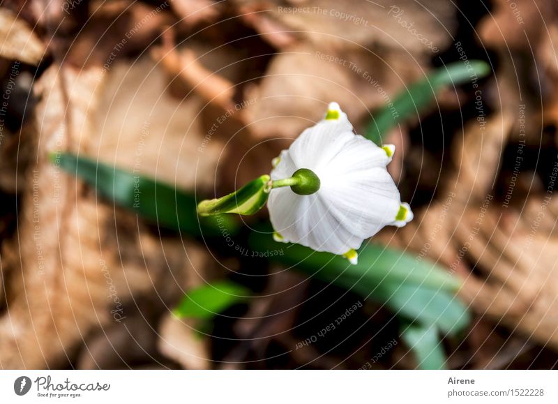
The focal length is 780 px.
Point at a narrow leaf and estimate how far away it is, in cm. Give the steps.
Pixel: (144, 197)
Opposite edges: (51, 156), (231, 233)
Size in pixels = √((231 − 51)² + (233 − 156)²) = 196 px
Actual size ≈ 3.9 cm
Distance from the camera = focal length × actual size / size in pixels = 780 × 3.9 / 196 = 15.5 cm
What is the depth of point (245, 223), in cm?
16.0
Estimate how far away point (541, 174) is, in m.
0.174
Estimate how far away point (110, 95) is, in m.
0.165
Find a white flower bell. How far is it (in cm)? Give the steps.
Pixel: (338, 189)
Opposite edges: (333, 252), (338, 105)
Size in pixels = √((338 − 333)² + (252 − 105)²) = 147 px
Actual size ≈ 2.6 cm
Distance from the camera = focal length × actual size / size in pixels = 780 × 2.6 / 147 = 13.8 cm
